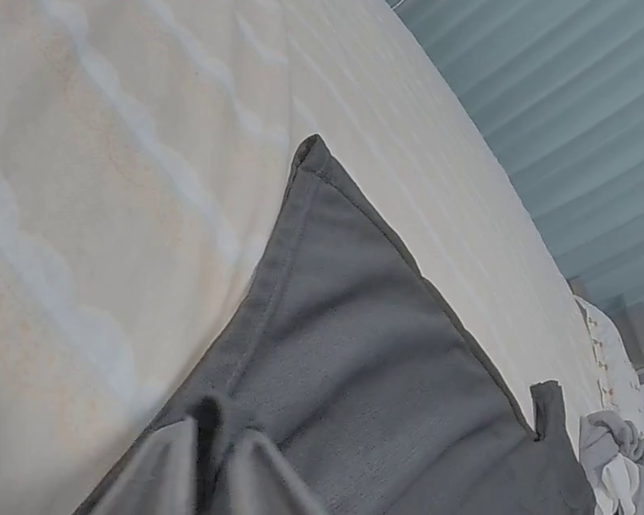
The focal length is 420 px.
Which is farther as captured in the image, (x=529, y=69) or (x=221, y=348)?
(x=529, y=69)

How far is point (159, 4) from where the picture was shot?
0.663ft

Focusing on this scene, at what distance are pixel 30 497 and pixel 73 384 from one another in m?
0.03

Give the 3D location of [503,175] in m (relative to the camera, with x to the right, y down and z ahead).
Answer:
(0.527, -0.225, 1.183)

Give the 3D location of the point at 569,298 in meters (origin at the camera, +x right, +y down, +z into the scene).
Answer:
(0.793, 0.136, 1.293)

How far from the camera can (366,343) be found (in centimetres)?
19.7

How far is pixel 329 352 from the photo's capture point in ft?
0.57

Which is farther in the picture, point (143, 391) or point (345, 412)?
point (345, 412)

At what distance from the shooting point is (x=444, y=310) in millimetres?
296

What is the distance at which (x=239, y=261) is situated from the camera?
0.17 meters

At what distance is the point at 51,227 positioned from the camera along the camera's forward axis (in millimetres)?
110

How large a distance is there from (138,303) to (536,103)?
1.68 metres

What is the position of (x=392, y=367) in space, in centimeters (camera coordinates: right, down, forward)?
(3.6, 5.4, 20.9)

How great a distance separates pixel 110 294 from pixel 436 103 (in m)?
0.81

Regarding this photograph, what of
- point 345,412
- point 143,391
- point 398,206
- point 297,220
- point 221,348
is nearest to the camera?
point 143,391

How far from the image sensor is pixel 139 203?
0.465 ft

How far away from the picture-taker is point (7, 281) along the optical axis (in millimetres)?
93

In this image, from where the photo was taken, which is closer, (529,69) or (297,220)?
(297,220)

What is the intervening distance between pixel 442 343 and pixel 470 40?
1.48 meters

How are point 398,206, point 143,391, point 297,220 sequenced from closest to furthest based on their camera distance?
point 143,391 < point 297,220 < point 398,206

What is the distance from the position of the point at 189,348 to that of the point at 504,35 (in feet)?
5.36

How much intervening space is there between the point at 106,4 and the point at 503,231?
28.29 inches

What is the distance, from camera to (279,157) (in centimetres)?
23.2
